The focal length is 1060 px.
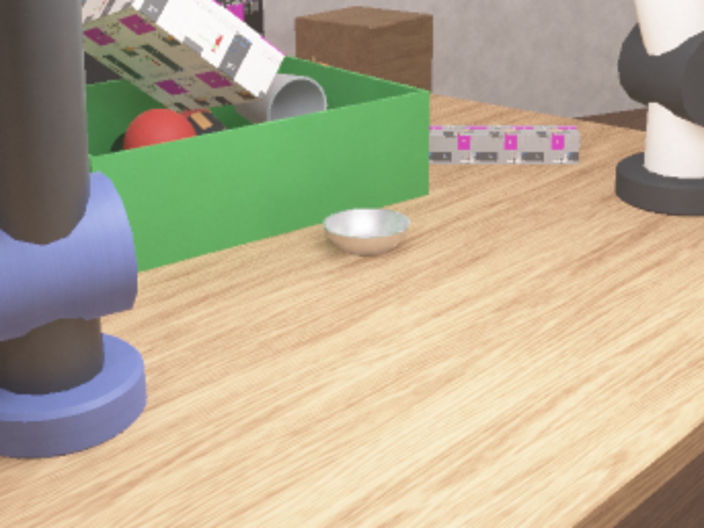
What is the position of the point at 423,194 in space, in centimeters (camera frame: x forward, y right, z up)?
(119.8, 8.1, 7.9)

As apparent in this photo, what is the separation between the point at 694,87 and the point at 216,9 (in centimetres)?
48.6

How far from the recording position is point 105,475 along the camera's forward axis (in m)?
0.685

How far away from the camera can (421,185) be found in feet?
3.913

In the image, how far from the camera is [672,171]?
1.133 meters

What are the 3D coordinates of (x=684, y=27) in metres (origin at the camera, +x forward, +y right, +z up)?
(1.064, 0.333, 0.237)

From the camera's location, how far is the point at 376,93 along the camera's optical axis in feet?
4.023

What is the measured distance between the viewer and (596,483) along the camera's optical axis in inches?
26.45

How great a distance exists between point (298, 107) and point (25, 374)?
2.019ft

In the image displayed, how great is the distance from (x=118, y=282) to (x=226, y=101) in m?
0.475

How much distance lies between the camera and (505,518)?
639mm

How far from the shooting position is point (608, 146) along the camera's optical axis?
1.369m

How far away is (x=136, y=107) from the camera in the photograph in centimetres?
127.3

